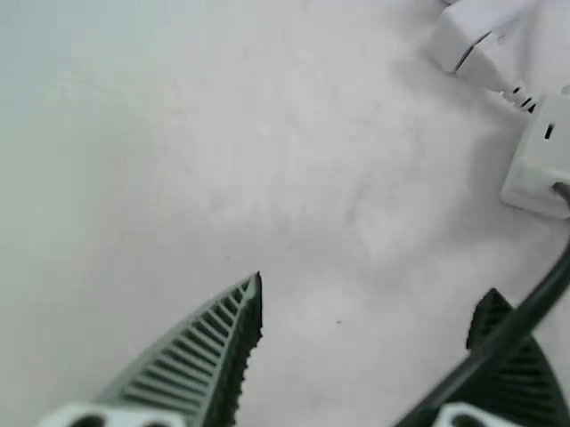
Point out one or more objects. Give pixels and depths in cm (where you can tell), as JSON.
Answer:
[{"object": "socket", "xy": [539, 164], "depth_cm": 16.7}, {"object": "black cable", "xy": [508, 338]}]

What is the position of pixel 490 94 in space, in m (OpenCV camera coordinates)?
(0.102, -0.060, 0.201)

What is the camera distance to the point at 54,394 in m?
0.185

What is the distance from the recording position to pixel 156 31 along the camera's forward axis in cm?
23.6

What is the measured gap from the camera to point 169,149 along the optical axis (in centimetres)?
21.4

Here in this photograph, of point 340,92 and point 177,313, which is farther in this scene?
point 340,92

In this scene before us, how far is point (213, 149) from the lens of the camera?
211 mm

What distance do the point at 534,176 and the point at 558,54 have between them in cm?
8.2

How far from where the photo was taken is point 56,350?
0.190 metres

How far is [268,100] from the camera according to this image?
0.215 meters

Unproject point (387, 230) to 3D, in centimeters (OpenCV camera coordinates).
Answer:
(4.8, 0.7, 18.8)

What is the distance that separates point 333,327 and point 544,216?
107 millimetres

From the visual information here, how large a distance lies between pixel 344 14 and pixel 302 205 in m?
0.113

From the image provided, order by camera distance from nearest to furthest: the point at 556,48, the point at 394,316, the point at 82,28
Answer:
the point at 394,316, the point at 556,48, the point at 82,28

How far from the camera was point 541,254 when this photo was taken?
17.7 cm

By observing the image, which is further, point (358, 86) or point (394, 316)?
point (358, 86)

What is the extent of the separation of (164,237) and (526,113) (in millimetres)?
188

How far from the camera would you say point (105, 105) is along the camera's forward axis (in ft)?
0.741
